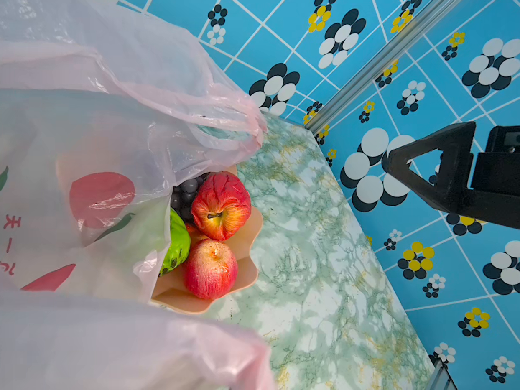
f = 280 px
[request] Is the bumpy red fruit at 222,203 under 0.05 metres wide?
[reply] No
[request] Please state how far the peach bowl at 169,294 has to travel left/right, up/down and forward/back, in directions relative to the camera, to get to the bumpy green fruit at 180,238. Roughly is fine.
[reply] Right by 0.01 metres, up by 0.05 metres and back by 0.01 metres
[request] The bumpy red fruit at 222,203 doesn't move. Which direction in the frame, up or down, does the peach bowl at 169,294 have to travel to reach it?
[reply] Up
